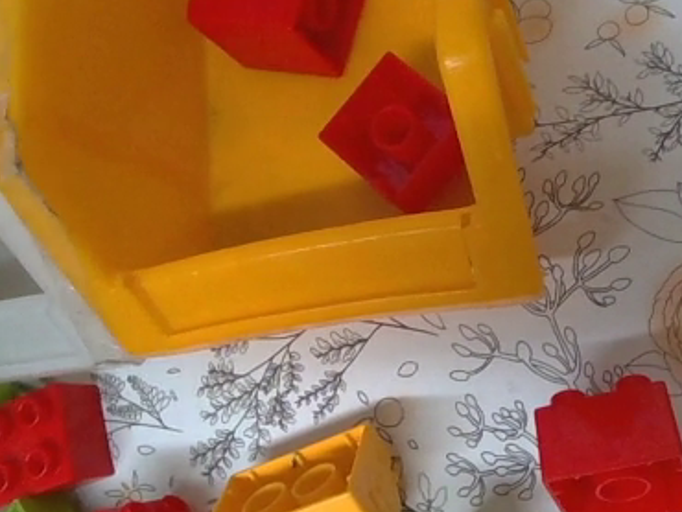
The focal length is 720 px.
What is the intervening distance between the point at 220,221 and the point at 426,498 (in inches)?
4.34

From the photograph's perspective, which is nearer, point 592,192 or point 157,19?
point 592,192

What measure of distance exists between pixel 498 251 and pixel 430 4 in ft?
0.333

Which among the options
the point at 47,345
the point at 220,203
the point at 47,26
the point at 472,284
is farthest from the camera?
the point at 220,203

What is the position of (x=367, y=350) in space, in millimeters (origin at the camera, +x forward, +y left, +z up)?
(218, -8, -29)

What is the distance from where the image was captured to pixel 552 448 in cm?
15.8

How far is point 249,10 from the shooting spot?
0.707 feet

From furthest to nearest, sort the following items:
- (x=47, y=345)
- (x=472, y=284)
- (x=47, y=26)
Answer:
1. (x=47, y=345)
2. (x=47, y=26)
3. (x=472, y=284)

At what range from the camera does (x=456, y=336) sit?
0.207 meters

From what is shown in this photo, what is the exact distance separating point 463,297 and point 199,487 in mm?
114

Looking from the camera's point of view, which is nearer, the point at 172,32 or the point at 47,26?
the point at 47,26

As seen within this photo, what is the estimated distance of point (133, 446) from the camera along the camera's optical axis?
0.810 ft

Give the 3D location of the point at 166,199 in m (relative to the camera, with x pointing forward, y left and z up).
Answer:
(0.225, 0.052, 0.017)

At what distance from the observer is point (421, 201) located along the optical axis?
20.1 centimetres

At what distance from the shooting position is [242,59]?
9.60 inches

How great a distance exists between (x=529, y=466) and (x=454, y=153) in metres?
0.088

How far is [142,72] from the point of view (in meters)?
0.226

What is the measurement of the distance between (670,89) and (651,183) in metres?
0.028

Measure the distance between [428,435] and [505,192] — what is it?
0.083m

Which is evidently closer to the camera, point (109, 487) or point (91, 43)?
point (91, 43)

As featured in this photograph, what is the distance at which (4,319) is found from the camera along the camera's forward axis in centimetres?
22.2

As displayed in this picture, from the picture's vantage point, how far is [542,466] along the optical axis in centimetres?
15.6

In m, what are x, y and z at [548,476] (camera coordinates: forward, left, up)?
(0.155, -0.046, -0.049)
